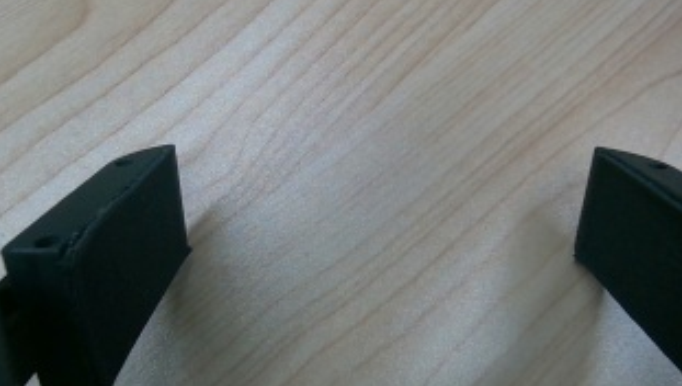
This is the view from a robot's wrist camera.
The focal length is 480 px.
[request] Estimate the real-world distance between the surface at x=49, y=5 and the surface at x=158, y=341. I need it in mm. Roughly is fine.
[reply] 98 mm.
[request] Distance from camera: which is greater, the surface at x=672, y=292 or the surface at x=483, y=262?
[reply] The surface at x=483, y=262.
[request] Is it the case that the surface at x=49, y=5 lies farther from the camera than the surface at x=654, y=213? True or false?
[reply] True.
[request] Distance of the surface at x=448, y=132 from the lens (mm)? Roughly is fine.
[reply] 112 mm.
[request] From the camera's point of view, is the surface at x=66, y=75 more than 200 mm away? True or false?
[reply] False.
[request] How far away does the surface at x=158, y=341 sit from the point where this was shot (mm)? Roughly is fine.
[reply] 95 mm.
